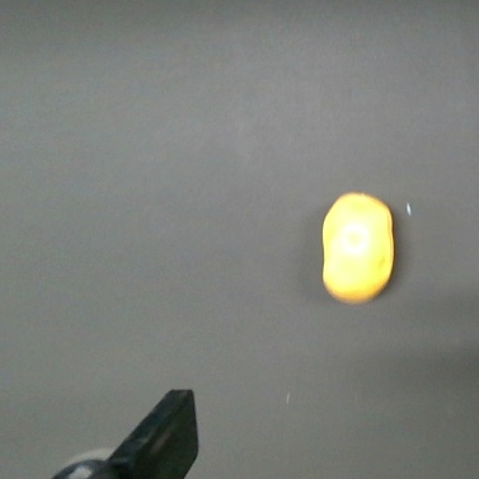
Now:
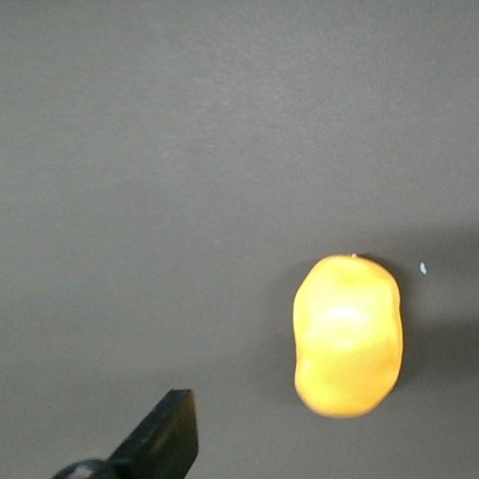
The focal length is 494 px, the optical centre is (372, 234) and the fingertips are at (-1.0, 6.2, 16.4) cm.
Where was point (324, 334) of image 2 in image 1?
[342, 242]
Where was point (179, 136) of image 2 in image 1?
[250, 118]
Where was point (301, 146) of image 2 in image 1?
[330, 126]
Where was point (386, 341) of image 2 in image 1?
[383, 246]
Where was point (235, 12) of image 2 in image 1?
[289, 40]
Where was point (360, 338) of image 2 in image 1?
[366, 244]
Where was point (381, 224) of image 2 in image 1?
[382, 177]
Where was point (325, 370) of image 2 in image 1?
[343, 264]
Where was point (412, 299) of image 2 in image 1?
[401, 229]
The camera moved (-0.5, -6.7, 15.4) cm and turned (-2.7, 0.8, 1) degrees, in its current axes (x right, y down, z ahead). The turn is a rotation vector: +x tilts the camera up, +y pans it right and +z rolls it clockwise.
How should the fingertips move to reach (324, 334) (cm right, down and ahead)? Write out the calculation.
In image 1: (342, 242)
Lens distortion: small
Corrected for the turn = (342, 242) rotated by (2.7, -0.8, -1) degrees = (335, 219)
Shift in y = 219 - 334 = -115 px
Pixels from centre = 219 - 234 = -15 px
Depth = (focal length × move down - pixels from centre × move ahead) / shift = (494 × (-6.7) - (-15) × 15.4) / (-115) = (-3309.8 - (-231)) / (-115) = -3078.8 / (-115) = 26.8 cm
Right of the camera = (x - centre x) × depth / focal length = (324 - 372) × 26.8 / 494 = -2.6 cm
Down from the camera = (y - centre y) × depth / focal length = (334 - 234) × 26.8 / 494 = 5.4 cm
From the fingertips = (right, down, depth) - fingertips = (-2.6, 5.4, 26.8) - (-1.0, 6.2, 16.4) = (-1.6, -0.8, 10.4) cm
Between the fingers? no
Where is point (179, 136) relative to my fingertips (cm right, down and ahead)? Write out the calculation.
In image 1: (250, 118)
Lens distortion: small
Corrected for the turn = (250, 118) rotated by (2.7, -0.8, -1) degrees = (239, 95)
Shift in x = 239 - 179 = 60 px
Pixels from centre = 239 - 372 = -133 px
Depth = (focal length × move right - pixels from centre × move ahead) / shift = (494 × (-0.5) - (-133) × 15.4) / 60 = (-247 - (-2048.2)) / 60 = 1801.2 / 60 = 30.0 cm
Right of the camera = (x - centre x) × depth / focal length = (179 - 372) × 30.0 / 494 = -11.7 cm
Down from the camera = (y - centre y) × depth / focal length = (136 - 234) × 30.0 / 494 = -6.0 cm
From the fingertips = (right, down, depth) - fingertips = (-11.7, -6.0, 30.0) - (-1.0, 6.2, 16.4) = (-10.7, -12.2, 13.6) cm
Between the fingers? no
